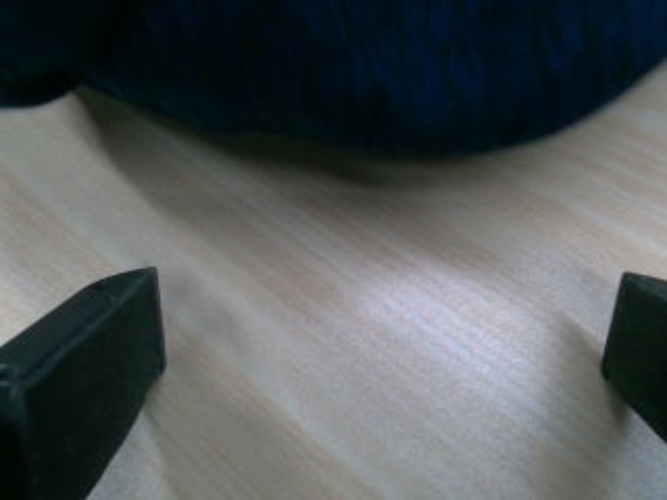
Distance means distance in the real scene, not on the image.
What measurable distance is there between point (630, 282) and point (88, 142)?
134 mm

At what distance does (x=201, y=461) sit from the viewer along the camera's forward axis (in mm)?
91

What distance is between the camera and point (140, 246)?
0.112 meters

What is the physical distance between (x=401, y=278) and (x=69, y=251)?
81mm

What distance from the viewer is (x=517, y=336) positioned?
0.101m

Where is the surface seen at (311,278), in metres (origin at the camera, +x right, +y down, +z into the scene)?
(-0.005, 0.007, 0.108)

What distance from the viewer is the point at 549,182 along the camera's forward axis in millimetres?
119

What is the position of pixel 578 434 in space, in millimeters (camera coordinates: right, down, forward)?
(50, 38, 92)

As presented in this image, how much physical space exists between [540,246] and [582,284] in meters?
0.013

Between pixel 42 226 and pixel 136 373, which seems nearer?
pixel 136 373

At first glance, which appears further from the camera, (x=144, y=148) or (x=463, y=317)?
(x=144, y=148)

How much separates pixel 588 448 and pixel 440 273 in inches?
1.84

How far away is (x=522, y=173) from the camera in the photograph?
0.395ft

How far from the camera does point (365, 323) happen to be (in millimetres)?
103

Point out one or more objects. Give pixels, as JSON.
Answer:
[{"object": "dark blue knit garment", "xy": [332, 63]}]

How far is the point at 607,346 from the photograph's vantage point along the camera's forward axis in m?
0.091

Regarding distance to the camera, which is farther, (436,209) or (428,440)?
(436,209)

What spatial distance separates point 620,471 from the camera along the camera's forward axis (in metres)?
0.089
